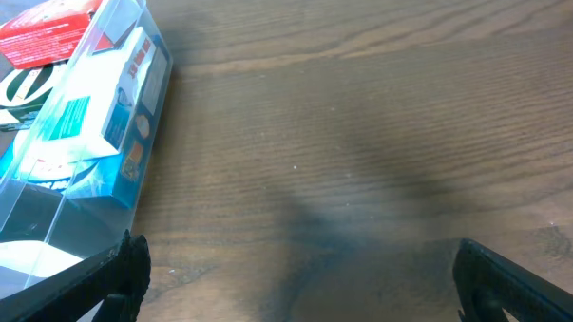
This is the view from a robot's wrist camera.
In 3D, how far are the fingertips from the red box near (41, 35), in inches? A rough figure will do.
~10 inches.
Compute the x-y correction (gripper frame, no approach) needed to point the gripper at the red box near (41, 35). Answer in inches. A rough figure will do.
Left: 8 inches, up: 2 inches.
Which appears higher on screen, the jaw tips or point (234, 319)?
The jaw tips.
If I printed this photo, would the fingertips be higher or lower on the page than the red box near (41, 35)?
Lower.
